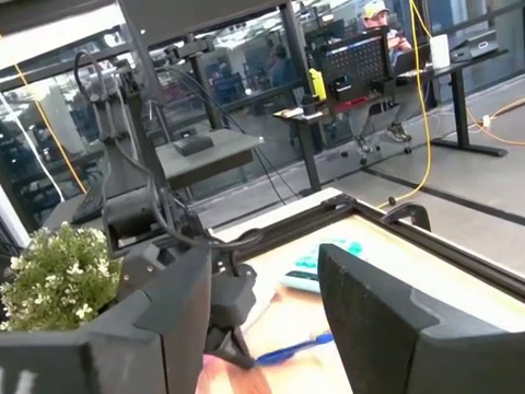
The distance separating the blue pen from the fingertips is forty centimetres.
